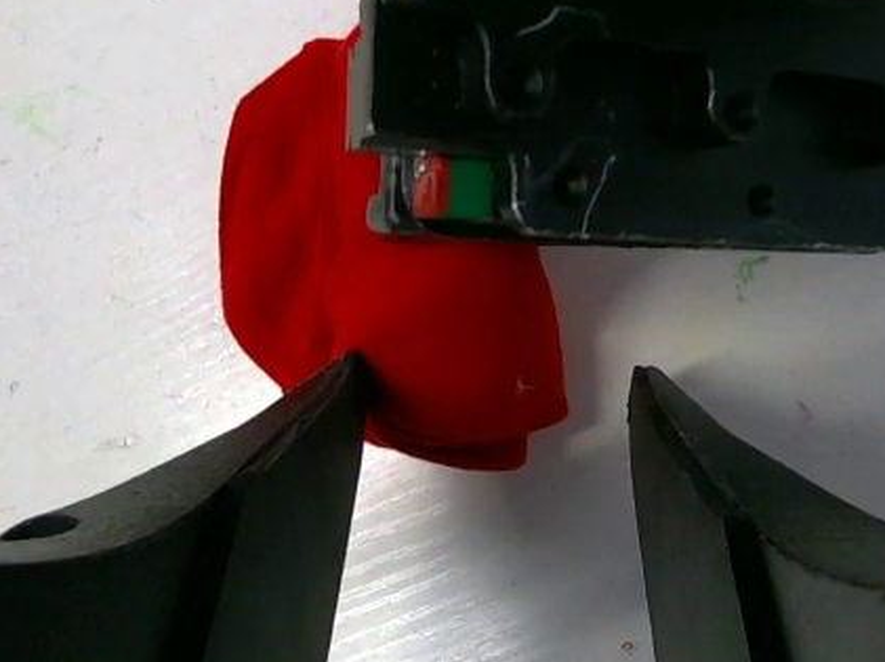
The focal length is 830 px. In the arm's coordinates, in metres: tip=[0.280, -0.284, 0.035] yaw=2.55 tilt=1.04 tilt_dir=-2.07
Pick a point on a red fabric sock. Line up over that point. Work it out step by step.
Red fabric sock: pixel (453, 320)
Going straight down, the gripper lands at: (498, 380)
Offset right in the picture ≈ -0.005 m
Offset up in the picture ≈ 0.010 m
Picture right, in the arm's axes = (cos(yaw), sin(yaw)) = (cos(2.55), sin(2.55)) = (-0.830, 0.558)
Picture up, in the arm's axes = (-sin(yaw), cos(yaw)) = (-0.558, -0.830)
Move = offset right × picture right + offset up × picture up = -0.005 × (-0.830, 0.558) + 0.010 × (-0.558, -0.830) = (-0.001, -0.011) m
Goal = tip + move = (0.280, -0.284) + (-0.001, -0.011) = (0.279, -0.295) m
Distance to move = √((-0.001)² + (-0.011)²) = 0.011 m
Lined up already (within 0.02 m)? 0.011 < 0.02, so yes
